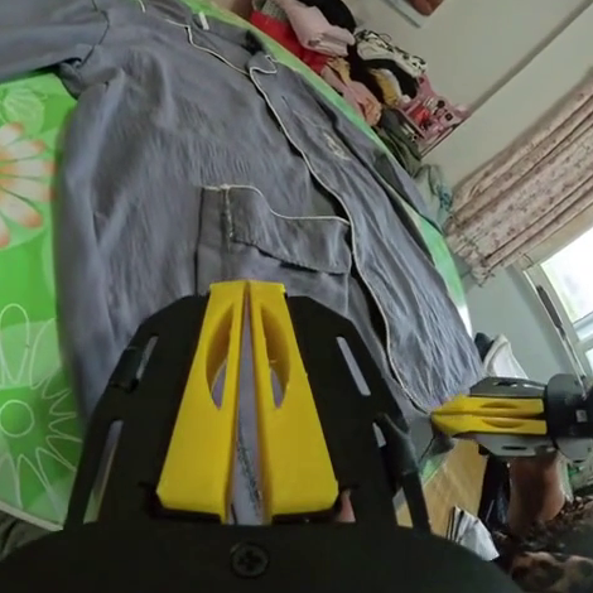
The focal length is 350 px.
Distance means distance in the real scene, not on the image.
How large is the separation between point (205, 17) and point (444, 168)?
1896 mm

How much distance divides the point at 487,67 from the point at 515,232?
3.356ft

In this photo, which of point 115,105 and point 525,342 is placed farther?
point 525,342

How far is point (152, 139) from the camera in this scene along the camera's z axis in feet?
0.867

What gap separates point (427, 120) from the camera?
2.053 metres

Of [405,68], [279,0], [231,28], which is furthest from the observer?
[405,68]

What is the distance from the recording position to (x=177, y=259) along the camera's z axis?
0.226m

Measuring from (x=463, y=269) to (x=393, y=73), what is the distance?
1.292 metres

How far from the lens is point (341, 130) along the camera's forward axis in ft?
2.148

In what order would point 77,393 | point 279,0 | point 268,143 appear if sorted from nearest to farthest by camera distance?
point 77,393 < point 268,143 < point 279,0

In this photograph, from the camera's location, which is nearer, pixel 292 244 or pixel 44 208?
pixel 44 208

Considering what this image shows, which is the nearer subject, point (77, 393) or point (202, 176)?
point (77, 393)

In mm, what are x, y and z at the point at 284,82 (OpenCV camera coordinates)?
(-10, -408, 612)

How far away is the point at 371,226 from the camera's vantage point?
0.503 m

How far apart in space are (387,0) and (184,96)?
7.805 feet

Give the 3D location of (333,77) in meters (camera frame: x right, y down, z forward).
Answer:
(0.232, -1.128, 1.656)

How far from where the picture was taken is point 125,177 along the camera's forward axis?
0.738 feet

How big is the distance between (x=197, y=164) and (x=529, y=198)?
2.127 m

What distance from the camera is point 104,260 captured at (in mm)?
183

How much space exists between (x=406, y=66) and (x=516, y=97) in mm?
733

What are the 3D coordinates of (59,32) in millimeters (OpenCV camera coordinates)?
(-227, -272, 244)

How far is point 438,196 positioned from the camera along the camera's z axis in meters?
1.965

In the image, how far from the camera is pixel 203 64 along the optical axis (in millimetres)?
439
